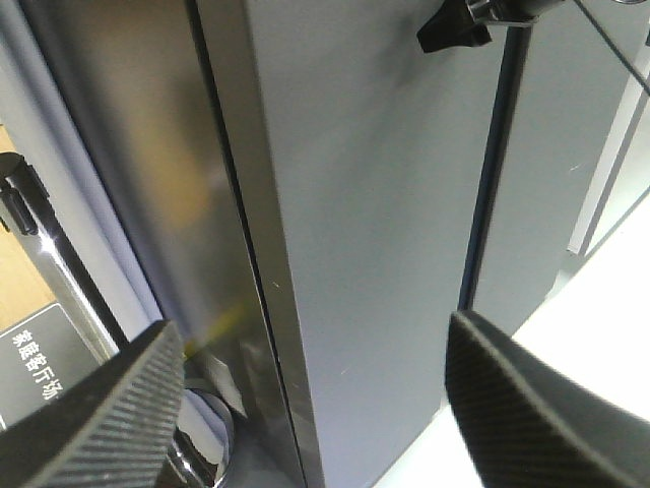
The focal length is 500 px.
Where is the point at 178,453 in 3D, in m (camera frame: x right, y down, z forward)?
(-0.308, 0.533, 1.177)

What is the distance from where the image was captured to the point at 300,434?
874 millimetres

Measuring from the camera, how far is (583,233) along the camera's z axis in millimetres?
1401

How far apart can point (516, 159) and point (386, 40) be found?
16.96 inches

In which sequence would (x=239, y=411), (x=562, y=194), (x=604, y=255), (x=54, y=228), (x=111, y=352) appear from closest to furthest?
(x=54, y=228) < (x=111, y=352) < (x=562, y=194) < (x=239, y=411) < (x=604, y=255)

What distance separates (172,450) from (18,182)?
0.78 meters

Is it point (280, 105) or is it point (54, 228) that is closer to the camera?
point (280, 105)

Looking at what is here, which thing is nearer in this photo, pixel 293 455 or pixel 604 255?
pixel 293 455

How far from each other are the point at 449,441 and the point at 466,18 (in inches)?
42.40

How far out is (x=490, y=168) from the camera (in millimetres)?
808

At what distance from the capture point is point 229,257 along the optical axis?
25.95 inches

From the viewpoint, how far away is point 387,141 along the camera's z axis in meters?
0.55

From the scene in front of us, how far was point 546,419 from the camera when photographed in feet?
0.25

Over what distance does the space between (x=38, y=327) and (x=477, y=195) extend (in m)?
1.43

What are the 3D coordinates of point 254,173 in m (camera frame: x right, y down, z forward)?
(-0.055, -0.048, 0.482)

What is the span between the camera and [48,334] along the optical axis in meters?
1.58

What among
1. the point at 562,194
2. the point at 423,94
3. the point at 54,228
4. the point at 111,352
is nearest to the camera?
the point at 423,94

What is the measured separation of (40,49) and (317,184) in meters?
0.61

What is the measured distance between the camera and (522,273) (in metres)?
1.14

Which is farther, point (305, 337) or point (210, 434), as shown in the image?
point (210, 434)

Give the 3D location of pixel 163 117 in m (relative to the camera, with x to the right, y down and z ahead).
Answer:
(-0.169, -0.121, 0.576)

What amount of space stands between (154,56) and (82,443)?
1.611 feet

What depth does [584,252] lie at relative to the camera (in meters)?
1.45
